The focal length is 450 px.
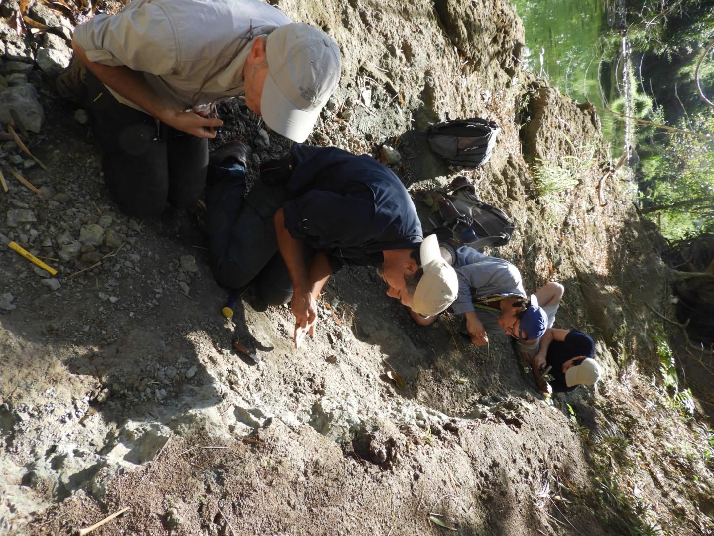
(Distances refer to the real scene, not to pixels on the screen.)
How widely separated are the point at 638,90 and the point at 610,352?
11753 millimetres

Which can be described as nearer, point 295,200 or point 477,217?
point 295,200

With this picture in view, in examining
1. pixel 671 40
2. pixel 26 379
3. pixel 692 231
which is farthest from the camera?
pixel 671 40

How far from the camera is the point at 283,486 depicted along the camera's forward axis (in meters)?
1.88

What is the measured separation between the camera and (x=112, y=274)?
2188 mm

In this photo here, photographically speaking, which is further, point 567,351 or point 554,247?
point 554,247

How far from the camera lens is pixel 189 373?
2.12 metres

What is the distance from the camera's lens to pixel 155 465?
1.67 m

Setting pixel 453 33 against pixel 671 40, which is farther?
pixel 671 40

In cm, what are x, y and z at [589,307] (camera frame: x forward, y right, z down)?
(589, 306, 52)

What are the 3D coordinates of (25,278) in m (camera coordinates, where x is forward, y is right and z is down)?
(1.95, -1.44, 0.04)

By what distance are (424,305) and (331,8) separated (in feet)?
9.36

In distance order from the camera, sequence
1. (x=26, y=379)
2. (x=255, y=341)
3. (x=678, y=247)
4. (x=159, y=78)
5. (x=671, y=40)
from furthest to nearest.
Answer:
(x=671, y=40)
(x=678, y=247)
(x=255, y=341)
(x=159, y=78)
(x=26, y=379)

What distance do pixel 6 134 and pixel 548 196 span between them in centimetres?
569

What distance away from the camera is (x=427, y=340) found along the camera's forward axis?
3738mm

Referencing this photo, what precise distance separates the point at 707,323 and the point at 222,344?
28.6 feet

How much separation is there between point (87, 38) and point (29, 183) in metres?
0.78

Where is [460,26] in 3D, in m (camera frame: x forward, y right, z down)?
(5.13, 1.18, -2.76)

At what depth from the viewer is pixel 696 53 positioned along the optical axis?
14.3 metres

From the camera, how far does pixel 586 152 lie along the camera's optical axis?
7.23 metres

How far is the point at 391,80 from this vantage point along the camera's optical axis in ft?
14.1

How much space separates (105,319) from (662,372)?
693 cm

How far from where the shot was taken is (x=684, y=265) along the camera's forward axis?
900cm
